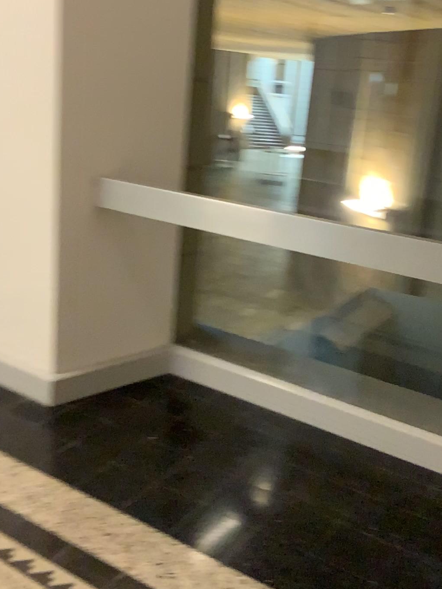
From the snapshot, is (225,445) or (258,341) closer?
(225,445)

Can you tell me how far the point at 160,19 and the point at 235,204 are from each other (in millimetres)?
892

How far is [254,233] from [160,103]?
0.85m

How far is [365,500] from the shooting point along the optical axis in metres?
2.45

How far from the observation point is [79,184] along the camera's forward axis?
2.76 meters

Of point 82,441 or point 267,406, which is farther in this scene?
point 267,406

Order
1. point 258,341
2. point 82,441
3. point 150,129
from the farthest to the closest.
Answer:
point 258,341 → point 150,129 → point 82,441

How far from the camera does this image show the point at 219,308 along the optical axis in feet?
11.8

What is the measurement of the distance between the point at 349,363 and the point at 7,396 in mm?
1536

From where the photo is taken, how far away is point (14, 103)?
270cm

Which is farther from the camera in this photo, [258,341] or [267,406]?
[258,341]

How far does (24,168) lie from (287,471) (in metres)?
1.55

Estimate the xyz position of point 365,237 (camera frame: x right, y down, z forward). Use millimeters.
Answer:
(468, -186, 2218)

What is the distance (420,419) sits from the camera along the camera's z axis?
2766mm

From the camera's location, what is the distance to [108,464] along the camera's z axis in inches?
101

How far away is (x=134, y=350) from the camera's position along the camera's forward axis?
3185mm

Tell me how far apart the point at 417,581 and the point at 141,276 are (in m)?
1.66

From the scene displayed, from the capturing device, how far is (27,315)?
9.59 feet

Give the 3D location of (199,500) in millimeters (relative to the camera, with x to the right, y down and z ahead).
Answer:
(-71, 694, 2388)

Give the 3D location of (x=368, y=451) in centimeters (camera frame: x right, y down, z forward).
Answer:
(58, 61, 273)

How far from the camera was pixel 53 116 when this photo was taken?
8.52 ft

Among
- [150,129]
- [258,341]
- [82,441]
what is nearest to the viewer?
[82,441]

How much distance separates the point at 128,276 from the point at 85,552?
4.12ft
